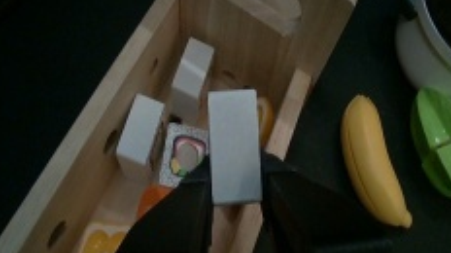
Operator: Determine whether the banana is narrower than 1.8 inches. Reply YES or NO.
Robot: YES
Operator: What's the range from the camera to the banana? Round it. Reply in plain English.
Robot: The depth is 9 inches.
